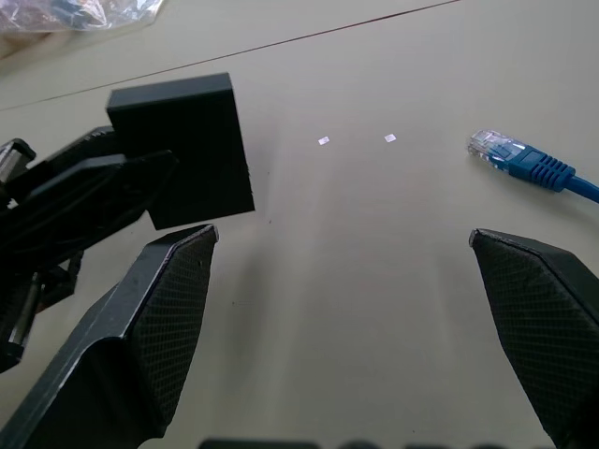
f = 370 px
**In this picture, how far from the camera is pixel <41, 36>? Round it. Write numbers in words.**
thirty-four centimetres

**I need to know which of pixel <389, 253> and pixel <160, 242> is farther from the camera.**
pixel <389, 253>

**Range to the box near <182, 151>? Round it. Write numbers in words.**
twelve centimetres

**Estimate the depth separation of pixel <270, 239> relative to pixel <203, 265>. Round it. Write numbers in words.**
six centimetres

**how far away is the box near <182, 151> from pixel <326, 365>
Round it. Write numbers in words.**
eight centimetres

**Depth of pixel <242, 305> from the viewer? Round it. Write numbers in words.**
fourteen centimetres

